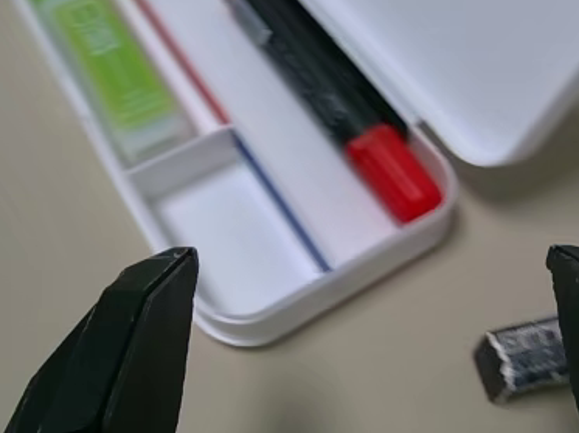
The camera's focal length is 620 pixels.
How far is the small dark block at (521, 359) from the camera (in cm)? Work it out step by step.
True size ≈ 1.8 cm
Edges: (512, 324), (530, 392)
Size in the image = √((530 − 512)² + (392 − 324)²) = 70 px
Distance from the camera = focal length × true size ÷ size in the image = 620 × 1.8 ÷ 70 = 15.9 cm
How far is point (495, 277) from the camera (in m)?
0.18
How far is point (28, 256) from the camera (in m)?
0.18
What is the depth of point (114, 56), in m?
0.20
